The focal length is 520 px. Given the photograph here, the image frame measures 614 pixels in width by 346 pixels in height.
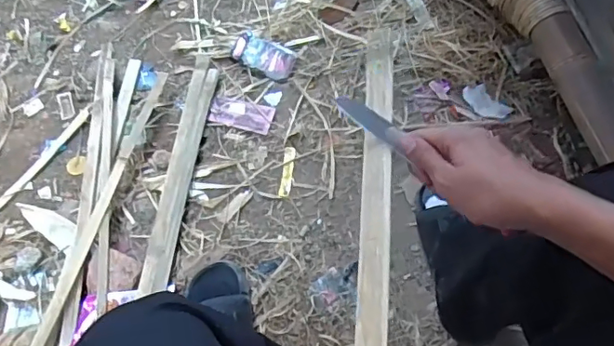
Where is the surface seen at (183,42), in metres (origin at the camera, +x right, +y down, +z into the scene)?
(-0.237, -0.251, 1.004)

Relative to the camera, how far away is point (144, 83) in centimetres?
96.5

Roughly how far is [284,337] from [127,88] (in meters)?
0.52

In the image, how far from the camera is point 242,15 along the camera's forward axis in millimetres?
1033

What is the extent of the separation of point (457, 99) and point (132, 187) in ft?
1.94

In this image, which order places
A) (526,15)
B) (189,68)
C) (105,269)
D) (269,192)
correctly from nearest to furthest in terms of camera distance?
(526,15) < (105,269) < (269,192) < (189,68)

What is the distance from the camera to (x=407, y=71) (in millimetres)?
972

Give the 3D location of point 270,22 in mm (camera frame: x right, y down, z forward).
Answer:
(-71, -292, 1014)

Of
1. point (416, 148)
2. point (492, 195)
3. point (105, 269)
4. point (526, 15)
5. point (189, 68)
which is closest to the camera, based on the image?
point (492, 195)

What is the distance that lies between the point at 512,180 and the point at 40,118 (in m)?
0.85

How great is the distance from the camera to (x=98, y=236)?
829 millimetres

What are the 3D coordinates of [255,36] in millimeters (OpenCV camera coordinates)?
(-97, -255, 979)

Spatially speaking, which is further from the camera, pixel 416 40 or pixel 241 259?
pixel 416 40

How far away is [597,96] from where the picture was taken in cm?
65.6

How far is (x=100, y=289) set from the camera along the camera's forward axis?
79.7 cm

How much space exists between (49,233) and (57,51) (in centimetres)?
36.8

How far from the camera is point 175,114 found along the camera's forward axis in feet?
3.13

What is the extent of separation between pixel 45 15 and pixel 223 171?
0.49 m

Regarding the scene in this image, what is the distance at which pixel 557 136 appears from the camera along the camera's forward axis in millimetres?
902

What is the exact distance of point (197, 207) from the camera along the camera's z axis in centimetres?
88.1

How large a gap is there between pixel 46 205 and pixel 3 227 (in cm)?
7.5

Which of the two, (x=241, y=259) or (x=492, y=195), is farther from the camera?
(x=241, y=259)

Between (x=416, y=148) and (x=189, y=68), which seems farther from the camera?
(x=189, y=68)
